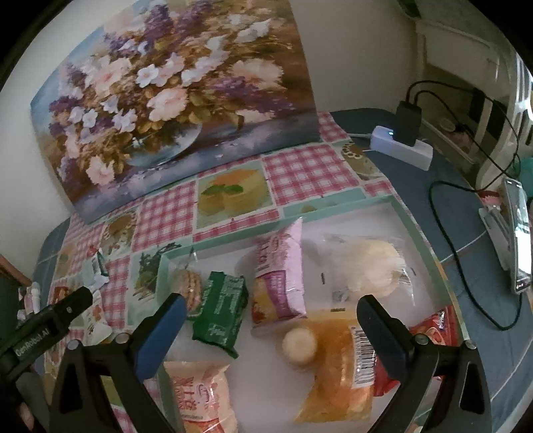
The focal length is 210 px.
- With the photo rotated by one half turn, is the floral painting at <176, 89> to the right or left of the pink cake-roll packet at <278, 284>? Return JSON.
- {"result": "right"}
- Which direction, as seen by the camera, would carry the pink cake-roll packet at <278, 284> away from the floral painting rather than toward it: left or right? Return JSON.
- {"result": "right"}
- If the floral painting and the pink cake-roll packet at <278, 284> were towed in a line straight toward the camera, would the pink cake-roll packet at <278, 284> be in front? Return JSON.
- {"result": "yes"}
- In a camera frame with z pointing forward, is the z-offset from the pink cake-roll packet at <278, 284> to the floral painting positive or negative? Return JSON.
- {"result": "positive"}
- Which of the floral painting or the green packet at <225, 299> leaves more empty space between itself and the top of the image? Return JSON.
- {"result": "the green packet"}
